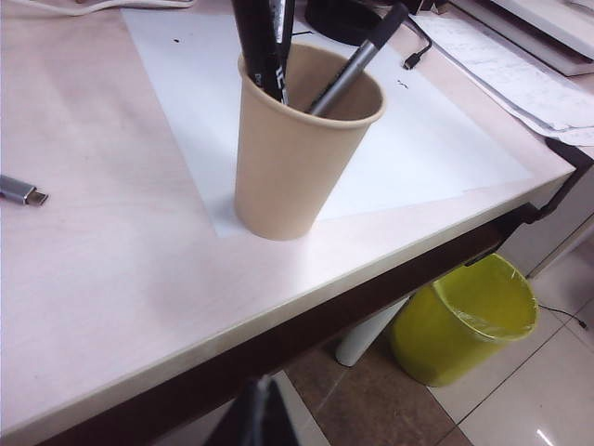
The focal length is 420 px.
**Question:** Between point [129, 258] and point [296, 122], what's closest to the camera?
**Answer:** point [296, 122]

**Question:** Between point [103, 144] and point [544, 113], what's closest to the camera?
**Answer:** point [103, 144]

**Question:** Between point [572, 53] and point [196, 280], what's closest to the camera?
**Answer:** point [196, 280]

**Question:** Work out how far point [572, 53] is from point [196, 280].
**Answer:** 69.5 cm

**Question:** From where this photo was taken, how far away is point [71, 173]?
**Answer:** 24.4 cm

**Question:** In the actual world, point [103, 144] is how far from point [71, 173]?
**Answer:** 3.3 cm

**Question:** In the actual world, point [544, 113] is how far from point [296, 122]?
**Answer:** 45.4 cm

